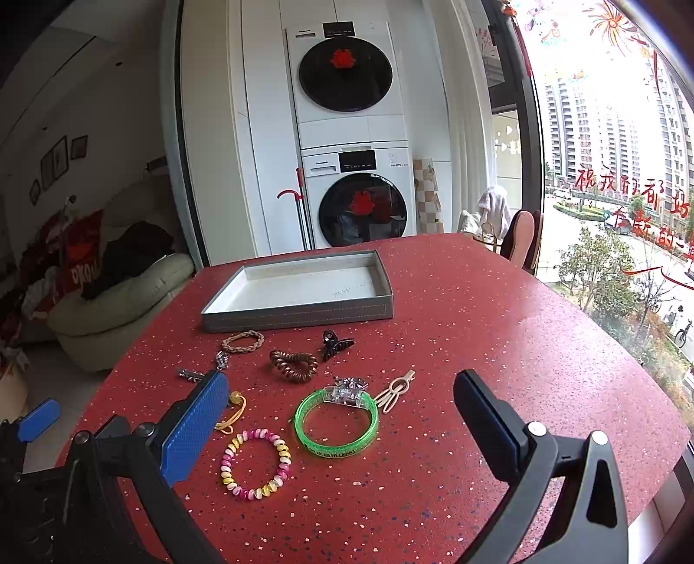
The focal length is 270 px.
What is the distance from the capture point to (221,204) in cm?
110.3

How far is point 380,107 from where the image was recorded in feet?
3.807

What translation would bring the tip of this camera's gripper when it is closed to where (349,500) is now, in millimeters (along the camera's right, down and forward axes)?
(6, 114, 25)

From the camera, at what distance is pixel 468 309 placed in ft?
1.180

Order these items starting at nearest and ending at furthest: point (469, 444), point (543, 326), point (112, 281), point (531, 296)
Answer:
point (469, 444) → point (543, 326) → point (531, 296) → point (112, 281)

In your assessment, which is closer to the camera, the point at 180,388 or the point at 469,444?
the point at 469,444

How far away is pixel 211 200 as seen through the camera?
109.0 centimetres

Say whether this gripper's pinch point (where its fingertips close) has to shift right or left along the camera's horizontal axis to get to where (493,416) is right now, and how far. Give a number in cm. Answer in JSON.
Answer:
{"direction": "right", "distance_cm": 5.0}

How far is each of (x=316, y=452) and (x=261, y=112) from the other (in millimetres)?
1556

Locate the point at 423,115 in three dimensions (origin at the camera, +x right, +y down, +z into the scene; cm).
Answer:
(52.1, -112.1, 131.7)

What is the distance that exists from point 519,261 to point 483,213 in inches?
9.69

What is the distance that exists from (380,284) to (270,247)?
120.2 centimetres

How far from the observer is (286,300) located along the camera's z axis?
453 millimetres

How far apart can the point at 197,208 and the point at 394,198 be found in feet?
3.437

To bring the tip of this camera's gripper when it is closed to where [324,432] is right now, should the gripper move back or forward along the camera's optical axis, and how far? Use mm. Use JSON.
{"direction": "forward", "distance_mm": 88}

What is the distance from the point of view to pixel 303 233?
1.281 metres

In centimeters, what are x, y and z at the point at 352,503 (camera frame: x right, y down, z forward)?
(0.9, 15.1, 15.2)

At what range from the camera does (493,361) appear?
0.260 metres

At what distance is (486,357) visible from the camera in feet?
0.880

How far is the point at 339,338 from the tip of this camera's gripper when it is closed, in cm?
21.5

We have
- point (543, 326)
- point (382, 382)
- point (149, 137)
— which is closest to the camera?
point (382, 382)

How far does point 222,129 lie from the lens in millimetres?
941

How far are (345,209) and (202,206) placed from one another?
75.9 centimetres

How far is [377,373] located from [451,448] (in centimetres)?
11.8

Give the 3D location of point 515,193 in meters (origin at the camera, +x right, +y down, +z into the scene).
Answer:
(1.066, -0.623, 1.271)

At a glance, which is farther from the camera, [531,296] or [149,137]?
[149,137]

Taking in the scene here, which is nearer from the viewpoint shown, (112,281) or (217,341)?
(217,341)
